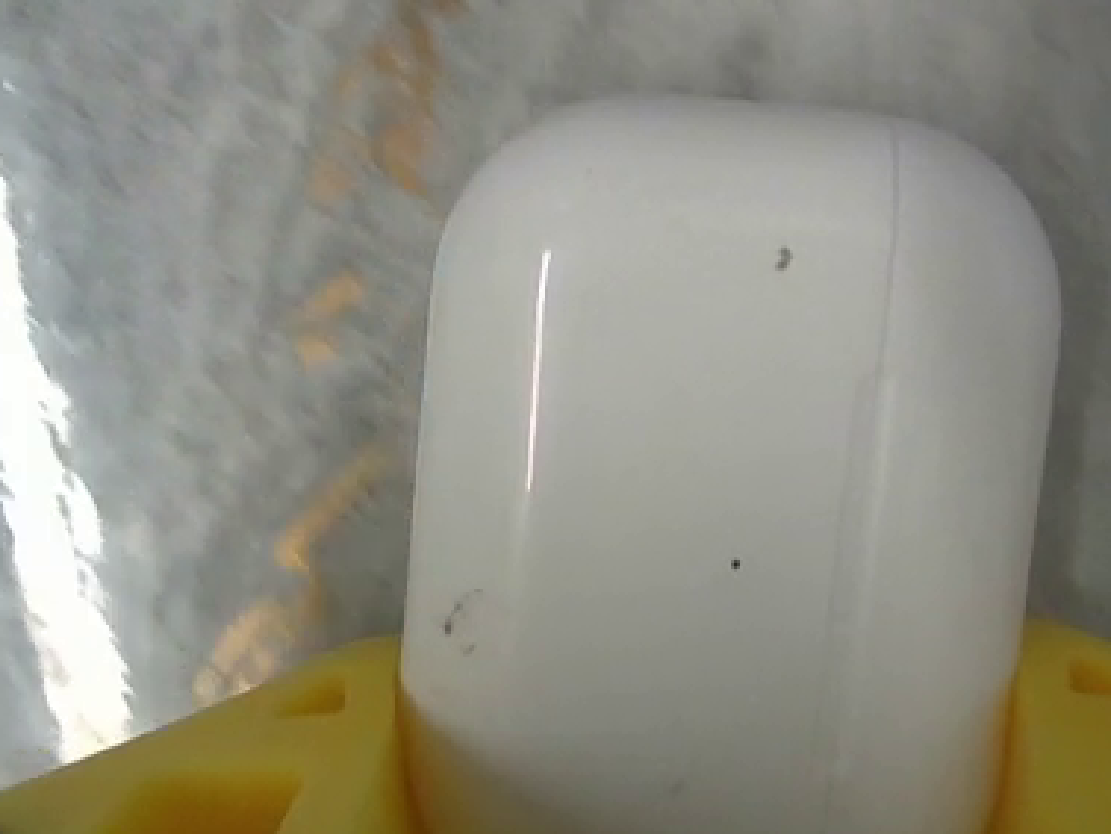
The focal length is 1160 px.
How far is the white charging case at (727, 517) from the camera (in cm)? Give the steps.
Actual size ≈ 4.4 cm
Edges: (415, 486), (1028, 547)
Apparent size = √((1028 − 415)² + (547 − 486)²) = 616 px
Distance = focal length × actual size / apparent size = 1160 × 4.4 / 616 = 8.3 cm
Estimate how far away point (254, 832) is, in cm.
7.2
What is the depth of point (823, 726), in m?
0.08
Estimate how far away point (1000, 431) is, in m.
0.08
